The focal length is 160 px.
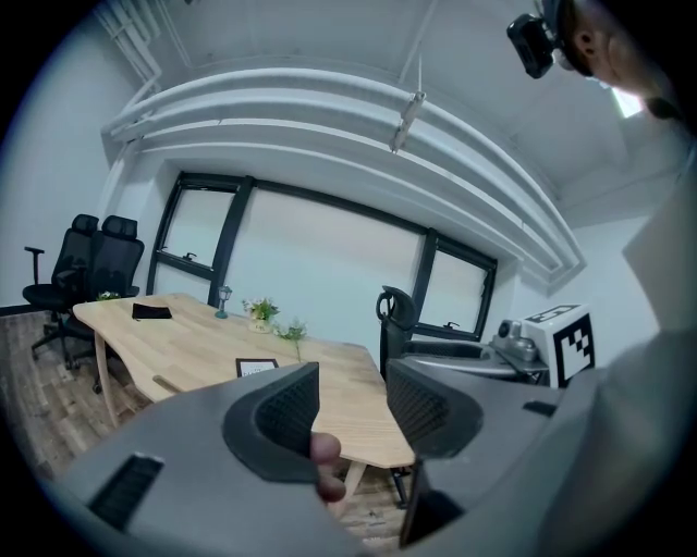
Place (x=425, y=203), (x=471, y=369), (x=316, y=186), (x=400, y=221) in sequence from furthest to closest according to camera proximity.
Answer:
(x=400, y=221) > (x=316, y=186) > (x=425, y=203) > (x=471, y=369)

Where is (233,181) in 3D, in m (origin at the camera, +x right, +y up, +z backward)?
(-1.052, 0.881, -1.141)

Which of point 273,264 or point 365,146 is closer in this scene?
point 365,146

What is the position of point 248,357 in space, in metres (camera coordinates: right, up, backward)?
(-0.397, -0.302, -0.537)

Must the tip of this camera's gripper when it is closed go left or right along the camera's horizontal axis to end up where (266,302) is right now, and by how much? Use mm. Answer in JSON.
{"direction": "left", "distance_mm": 443}

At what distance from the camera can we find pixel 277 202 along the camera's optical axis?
125.7 centimetres

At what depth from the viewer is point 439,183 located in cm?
101.5

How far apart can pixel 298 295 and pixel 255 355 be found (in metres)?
0.738

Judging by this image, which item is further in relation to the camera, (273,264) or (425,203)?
(273,264)

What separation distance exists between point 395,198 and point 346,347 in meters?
1.046

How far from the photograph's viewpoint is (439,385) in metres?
0.063

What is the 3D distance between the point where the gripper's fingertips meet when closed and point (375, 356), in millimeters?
1420

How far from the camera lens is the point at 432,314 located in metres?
1.392

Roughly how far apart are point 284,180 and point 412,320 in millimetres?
1360

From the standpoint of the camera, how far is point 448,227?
1203 mm

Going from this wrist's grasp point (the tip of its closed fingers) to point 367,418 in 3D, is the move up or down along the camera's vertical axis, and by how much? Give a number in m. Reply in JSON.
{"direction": "down", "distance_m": 0.359}

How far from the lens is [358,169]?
3.310 ft

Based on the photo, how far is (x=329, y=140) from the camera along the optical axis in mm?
894

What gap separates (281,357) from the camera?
2.048 feet

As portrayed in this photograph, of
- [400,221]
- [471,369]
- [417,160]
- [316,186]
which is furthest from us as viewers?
[400,221]

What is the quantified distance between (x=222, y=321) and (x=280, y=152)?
3.854 ft

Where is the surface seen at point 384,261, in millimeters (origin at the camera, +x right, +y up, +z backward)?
(285, 154, -1375)

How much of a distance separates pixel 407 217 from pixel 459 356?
4.316ft

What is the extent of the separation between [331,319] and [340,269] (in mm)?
419

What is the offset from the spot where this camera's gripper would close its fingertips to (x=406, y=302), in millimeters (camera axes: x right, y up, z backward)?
(204, -37, -499)

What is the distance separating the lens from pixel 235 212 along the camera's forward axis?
1.133 m

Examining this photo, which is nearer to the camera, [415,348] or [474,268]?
[415,348]
